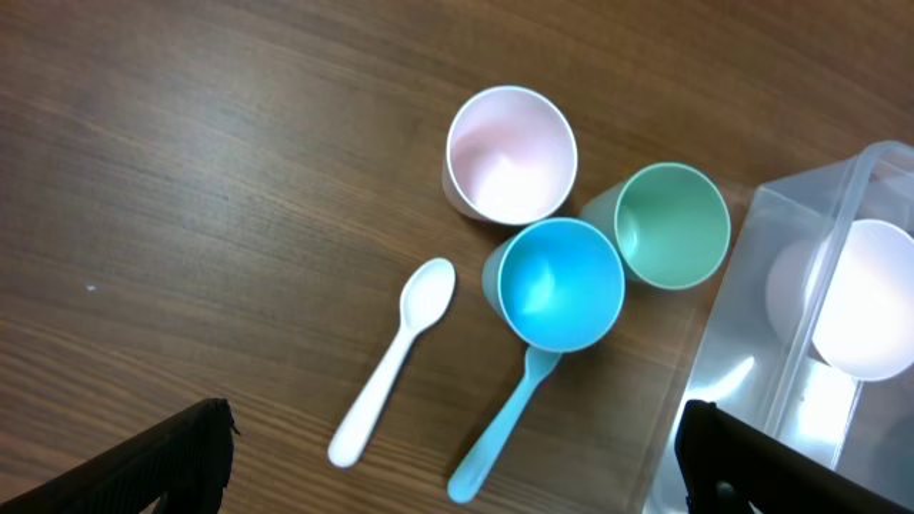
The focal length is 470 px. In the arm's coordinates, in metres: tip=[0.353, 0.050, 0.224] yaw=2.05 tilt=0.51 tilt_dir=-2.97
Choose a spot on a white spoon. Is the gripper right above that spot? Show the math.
White spoon: pixel (426, 294)
Where the gripper would land: (401, 316)
Error right in the image ≈ 0.018 m
Error up in the image ≈ 0.014 m
Image right, in the arm's axes = (cos(yaw), sin(yaw)) = (cos(2.05), sin(2.05)) = (-0.461, 0.887)
Image up, in the arm's axes = (-sin(yaw), cos(yaw)) = (-0.887, -0.461)
Move = error right * image right + error up * image up = 0.018 * (-0.461, 0.887) + 0.014 * (-0.887, -0.461) = (-0.021, 0.010) m
Target = tip + move = (0.353, 0.050) + (-0.021, 0.010) = (0.332, 0.060) m
Length of the move = sqrt((-0.021)^2 + 0.010^2) = 0.023 m
Lined up (within 0.02 m)? 0.023 >= 0.02, so no
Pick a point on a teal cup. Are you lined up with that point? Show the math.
Teal cup: pixel (661, 214)
Where the gripper would land: (401, 316)
Error right in the image ≈ 0.185 m
Error up in the image ≈ 0.073 m
Image right, in the arm's axes = (cos(yaw), sin(yaw)) = (cos(2.05), sin(2.05)) = (-0.461, 0.887)
Image up, in the arm's axes = (-sin(yaw), cos(yaw)) = (-0.887, -0.461)
Move = error right * image right + error up * image up = 0.185 * (-0.461, 0.887) + 0.073 * (-0.887, -0.461) = (-0.150, 0.130) m
Target = tip + move = (0.353, 0.050) + (-0.150, 0.130) = (0.203, 0.180) m
Length of the move = sqrt((-0.150)^2 + 0.130^2) = 0.198 m
Lined up (within 0.02 m)? 0.198 >= 0.02, so no
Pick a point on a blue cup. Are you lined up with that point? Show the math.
Blue cup: pixel (553, 276)
Where the gripper would land: (401, 316)
Error right in the image ≈ 0.110 m
Error up in the image ≈ 0.029 m
Image right, in the arm's axes = (cos(yaw), sin(yaw)) = (cos(2.05), sin(2.05)) = (-0.461, 0.887)
Image up, in the arm's axes = (-sin(yaw), cos(yaw)) = (-0.887, -0.461)
Move = error right * image right + error up * image up = 0.110 * (-0.461, 0.887) + 0.029 * (-0.887, -0.461) = (-0.076, 0.084) m
Target = tip + move = (0.353, 0.050) + (-0.076, 0.084) = (0.277, 0.134) m
Length of the move = sqrt((-0.076)^2 + 0.084^2) = 0.113 m
Lined up (within 0.02 m)? 0.113 >= 0.02, so no
